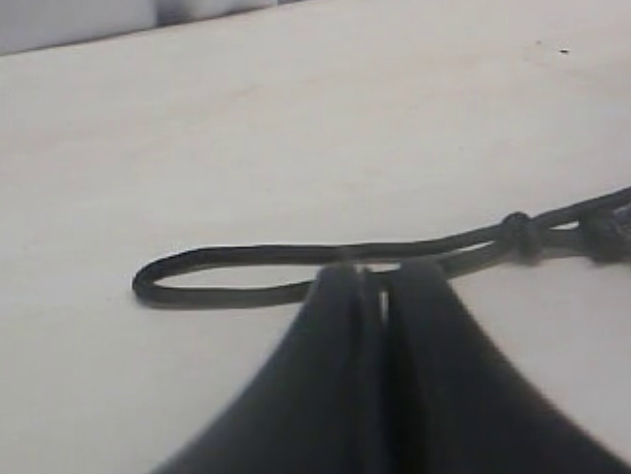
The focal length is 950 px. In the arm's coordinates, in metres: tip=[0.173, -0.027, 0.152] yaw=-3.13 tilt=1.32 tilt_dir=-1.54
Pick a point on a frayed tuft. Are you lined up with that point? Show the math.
Frayed tuft: at (618, 228)
Spot straight below the gripper: below the picture
Offset right in the picture ≈ 0.086 m
Offset up in the picture ≈ 0.234 m
Picture right, in the arm's axes = (cos(yaw), sin(yaw)) = (cos(-3.13), sin(-3.13)) = (-1.000, -0.012)
Picture up, in the arm's axes = (-sin(yaw), cos(yaw)) = (0.012, -1.000)
Move = offset right × picture right + offset up × picture up = 0.086 × (-1.000, -0.012) + 0.234 × (0.012, -1.000) = (-0.083, -0.235) m
Goal = tip + move = (0.173, -0.027) + (-0.083, -0.235) = (0.090, -0.262) m
Distance to move = √((-0.083)² + (-0.235)²) = 0.249 m
Lined up (within 0.02 m)? 0.249 ≥ 0.02, so no
